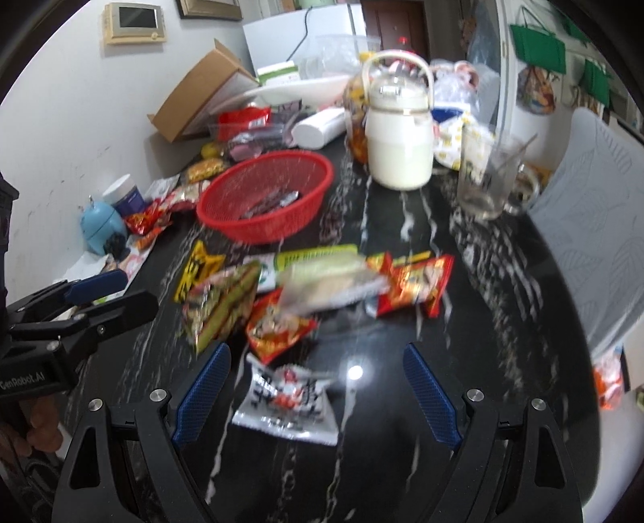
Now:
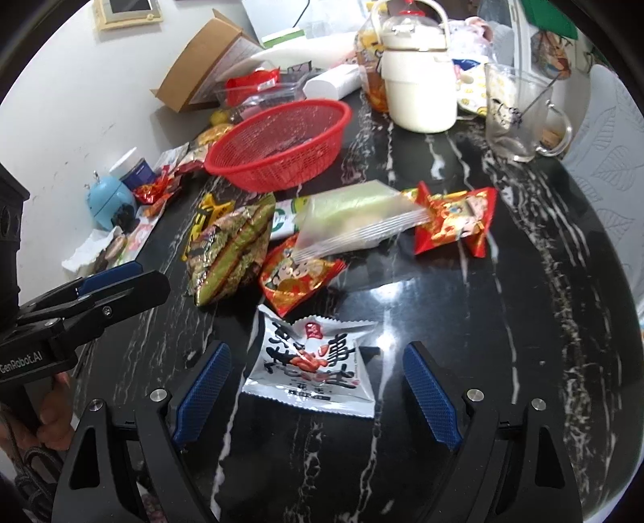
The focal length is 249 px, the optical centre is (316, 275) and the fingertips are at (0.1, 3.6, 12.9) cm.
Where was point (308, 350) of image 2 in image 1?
[286, 392]
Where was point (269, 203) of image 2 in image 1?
[256, 266]
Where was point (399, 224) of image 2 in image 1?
[363, 292]
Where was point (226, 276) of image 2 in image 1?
[219, 328]
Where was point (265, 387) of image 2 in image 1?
[250, 419]
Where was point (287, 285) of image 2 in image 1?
[269, 337]
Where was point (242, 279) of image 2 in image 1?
[231, 330]
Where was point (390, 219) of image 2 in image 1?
[356, 288]
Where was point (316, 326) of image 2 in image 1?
[292, 374]
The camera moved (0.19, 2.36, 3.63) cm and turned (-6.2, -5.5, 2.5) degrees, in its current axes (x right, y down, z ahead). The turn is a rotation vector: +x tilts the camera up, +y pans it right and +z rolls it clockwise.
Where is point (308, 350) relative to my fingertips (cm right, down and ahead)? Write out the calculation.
Same point in image 1: (286, 392)
Lens distortion: too large to triangulate
Depth ≈ 12.9 cm
Right of the camera = (x − centre x) × depth / focal length = (308 − 316) × 12.9 / 249 = -0.4 cm
Down from the camera = (y − centre y) × depth / focal length = (350 − 275) × 12.9 / 249 = 3.9 cm
From the fingertips = (right, down, depth) − fingertips = (-0.4, 3.9, 12.9) − (0.1, 3.6, 12.9) = (-0.5, 0.3, 0.0) cm
Between the fingers? yes
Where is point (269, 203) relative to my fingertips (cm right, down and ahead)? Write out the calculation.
Same point in image 1: (256, 266)
Lens distortion: too large to triangulate
Depth ≈ 16.6 cm
Right of the camera ≈ -3.3 cm
Down from the camera ≈ -5.0 cm
From the fingertips = (right, down, depth) − fingertips = (-3.3, -5.0, 16.6) − (0.1, 3.6, 12.9) = (-3.4, -8.6, 3.7) cm
Between the fingers? no
